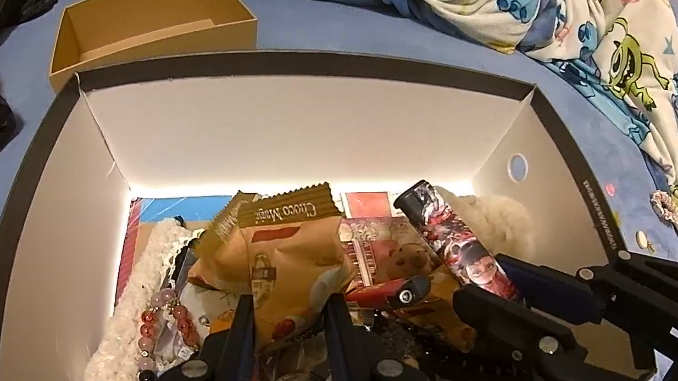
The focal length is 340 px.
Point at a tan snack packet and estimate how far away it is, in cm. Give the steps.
Pixel: (299, 264)
Edge pixels: (288, 193), (308, 330)
Span in pixels = √((308 - 288)² + (330 - 193)²) = 138 px
Real span ≈ 4.6 cm
Distance = focal length · real span / span in pixels = 340 · 4.6 / 138 = 11.3 cm
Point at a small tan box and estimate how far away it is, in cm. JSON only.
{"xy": [189, 11], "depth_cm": 37.4}
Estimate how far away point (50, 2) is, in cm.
43.6
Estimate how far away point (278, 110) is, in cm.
19.8
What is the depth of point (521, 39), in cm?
42.7
